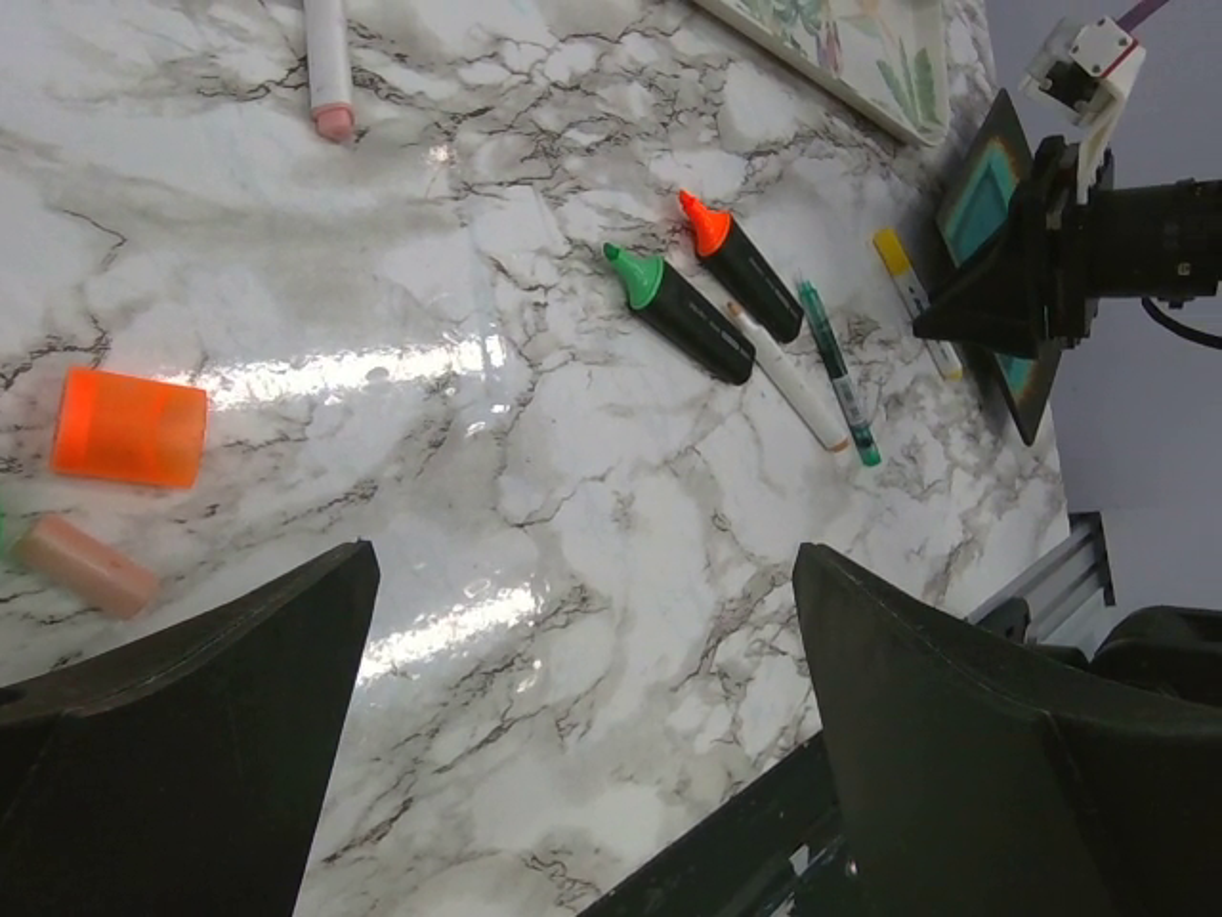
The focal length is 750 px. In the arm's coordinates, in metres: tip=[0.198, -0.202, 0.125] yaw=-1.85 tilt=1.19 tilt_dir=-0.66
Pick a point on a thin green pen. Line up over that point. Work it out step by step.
Thin green pen: pixel (825, 339)
Spot straight below the gripper: (353, 573)
Gap right in the picture ≈ 0.257 m
Gap up in the picture ≈ 0.132 m
Picture right, in the arm's axes = (cos(yaw), sin(yaw)) = (cos(-1.85), sin(-1.85)) = (-0.276, -0.961)
Picture up, in the arm's axes = (-sin(yaw), cos(yaw)) = (0.961, -0.276)
Move = gap right × picture right + gap up × picture up = 0.257 × (-0.276, -0.961) + 0.132 × (0.961, -0.276) = (0.056, -0.283) m
New position = tip + move = (0.198, -0.202) + (0.056, -0.283) = (0.254, -0.485) m
Distance to move = √(0.056² + (-0.283)²) = 0.288 m
Already lined up (within 0.02 m)? 0.288 ≥ 0.02, so no
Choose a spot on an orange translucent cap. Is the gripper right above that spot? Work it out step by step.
Orange translucent cap: pixel (128, 428)
Spot straight below the gripper: (353, 573)
Gap right in the picture ≈ -0.066 m
Gap up in the picture ≈ 0.034 m
Picture right, in the arm's axes = (cos(yaw), sin(yaw)) = (cos(-1.85), sin(-1.85)) = (-0.276, -0.961)
Picture up, in the arm's axes = (-sin(yaw), cos(yaw)) = (0.961, -0.276)
Move = gap right × picture right + gap up × picture up = -0.066 × (-0.276, -0.961) + 0.034 × (0.961, -0.276) = (0.051, 0.054) m
New position = tip + move = (0.198, -0.202) + (0.051, 0.054) = (0.249, -0.148) m
Distance to move = √(0.051² + 0.054²) = 0.074 m
Lined up (within 0.02 m)? 0.074 ≥ 0.02, so no
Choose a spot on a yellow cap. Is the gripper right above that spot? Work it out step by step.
Yellow cap: pixel (888, 247)
Spot straight below the gripper: (353, 573)
Gap right in the picture ≈ 0.340 m
Gap up in the picture ≈ 0.214 m
Picture right, in the arm's axes = (cos(yaw), sin(yaw)) = (cos(-1.85), sin(-1.85)) = (-0.276, -0.961)
Picture up, in the arm's axes = (-sin(yaw), cos(yaw)) = (0.961, -0.276)
Move = gap right × picture right + gap up × picture up = 0.340 × (-0.276, -0.961) + 0.214 × (0.961, -0.276) = (0.112, -0.386) m
New position = tip + move = (0.198, -0.202) + (0.112, -0.386) = (0.310, -0.588) m
Distance to move = √(0.112² + (-0.386)²) = 0.402 m
Lined up (within 0.02 m)? 0.402 ≥ 0.02, so no
